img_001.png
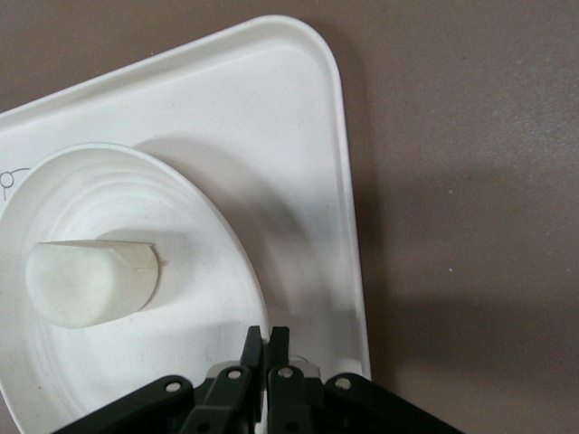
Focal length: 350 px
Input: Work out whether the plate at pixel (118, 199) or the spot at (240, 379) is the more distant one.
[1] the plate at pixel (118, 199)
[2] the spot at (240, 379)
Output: [1] the plate at pixel (118, 199)
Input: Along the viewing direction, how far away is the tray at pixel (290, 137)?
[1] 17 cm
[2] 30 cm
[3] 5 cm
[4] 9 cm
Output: [1] 17 cm
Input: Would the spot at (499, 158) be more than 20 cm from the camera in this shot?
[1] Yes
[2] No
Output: [2] No
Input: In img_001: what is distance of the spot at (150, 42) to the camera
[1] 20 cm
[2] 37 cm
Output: [1] 20 cm
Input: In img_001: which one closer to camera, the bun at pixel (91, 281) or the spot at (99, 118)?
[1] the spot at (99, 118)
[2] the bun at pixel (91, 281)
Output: [2] the bun at pixel (91, 281)
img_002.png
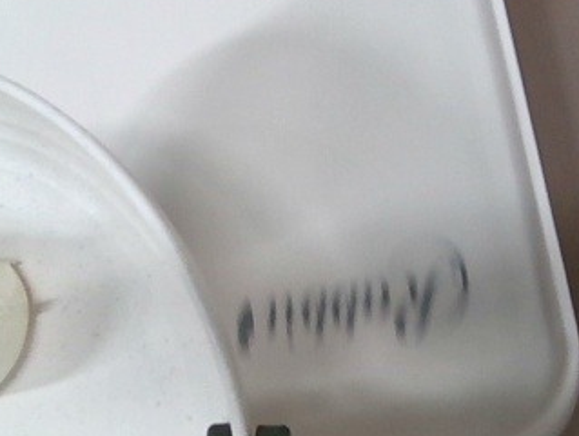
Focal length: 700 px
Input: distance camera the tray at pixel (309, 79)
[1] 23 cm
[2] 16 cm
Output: [1] 23 cm
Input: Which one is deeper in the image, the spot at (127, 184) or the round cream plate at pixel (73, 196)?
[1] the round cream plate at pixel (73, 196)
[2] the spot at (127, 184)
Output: [1] the round cream plate at pixel (73, 196)
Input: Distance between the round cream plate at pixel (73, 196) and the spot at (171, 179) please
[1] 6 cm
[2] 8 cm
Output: [2] 8 cm
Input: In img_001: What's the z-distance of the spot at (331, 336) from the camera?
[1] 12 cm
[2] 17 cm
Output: [2] 17 cm
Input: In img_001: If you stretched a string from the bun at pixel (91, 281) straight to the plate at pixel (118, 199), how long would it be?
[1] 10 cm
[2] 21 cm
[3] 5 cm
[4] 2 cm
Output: [3] 5 cm
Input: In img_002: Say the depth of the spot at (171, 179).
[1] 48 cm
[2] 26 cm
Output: [2] 26 cm
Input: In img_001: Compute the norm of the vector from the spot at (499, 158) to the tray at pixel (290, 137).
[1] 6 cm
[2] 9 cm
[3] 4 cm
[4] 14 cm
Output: [2] 9 cm
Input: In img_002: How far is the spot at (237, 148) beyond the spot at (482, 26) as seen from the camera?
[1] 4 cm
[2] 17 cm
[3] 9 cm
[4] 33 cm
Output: [1] 4 cm
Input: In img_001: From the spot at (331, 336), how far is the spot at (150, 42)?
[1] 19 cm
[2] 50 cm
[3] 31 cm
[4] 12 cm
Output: [1] 19 cm
